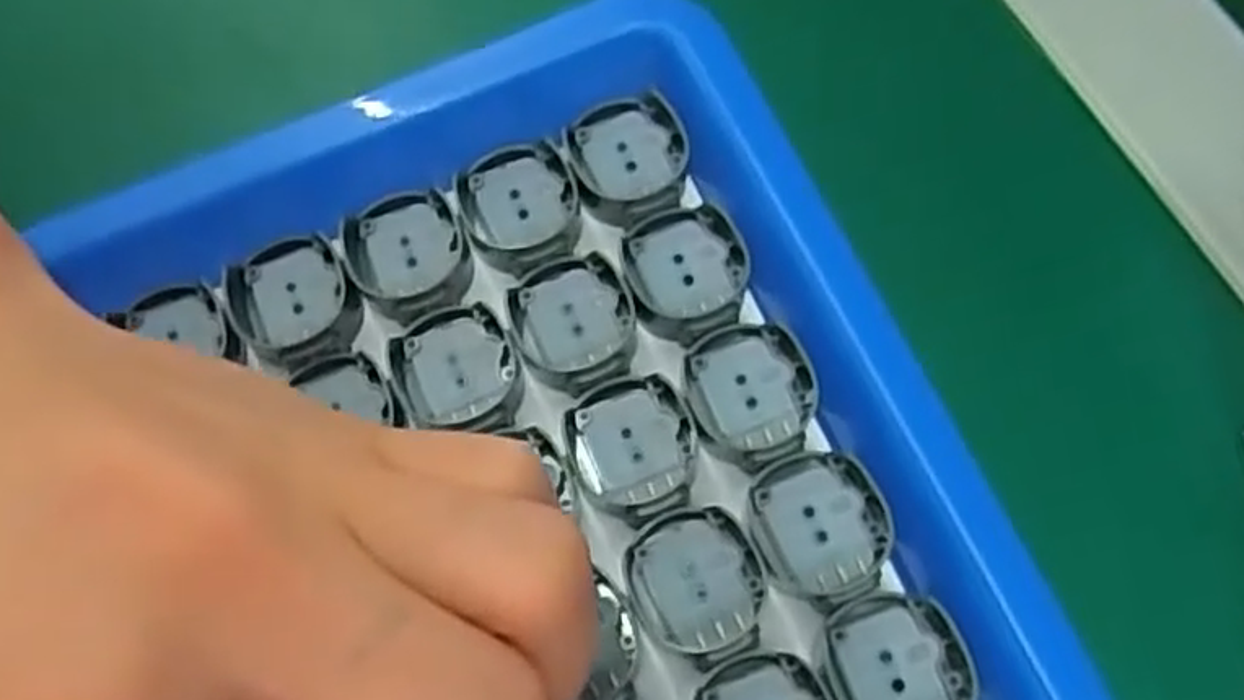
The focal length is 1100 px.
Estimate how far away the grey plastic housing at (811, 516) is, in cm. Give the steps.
Opposite edges: (820, 453), (820, 598)
True span ≈ 2.7 cm
Span in pixels = 598 - 453 = 145 px
Depth = focal length · true span / span in pixels = 1100 · 2.7 / 145 = 20.5 cm
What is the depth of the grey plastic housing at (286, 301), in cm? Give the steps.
Opposite edges: (228, 294), (346, 294)
True span ≈ 2.5 cm
Span in pixels = 346 - 228 = 118 px
Depth = focal length · true span / span in pixels = 1100 · 2.5 / 118 = 23.3 cm
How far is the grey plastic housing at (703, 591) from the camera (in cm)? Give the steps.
Opposite edges: (694, 510), (694, 656)
True span ≈ 2.7 cm
Span in pixels = 656 - 510 = 146 px
Depth = focal length · true span / span in pixels = 1100 · 2.7 / 146 = 20.3 cm
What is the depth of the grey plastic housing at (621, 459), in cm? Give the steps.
Opposite edges: (633, 379), (633, 525)
True span ≈ 2.9 cm
Span in pixels = 525 - 379 = 146 px
Depth = focal length · true span / span in pixels = 1100 · 2.9 / 146 = 21.8 cm
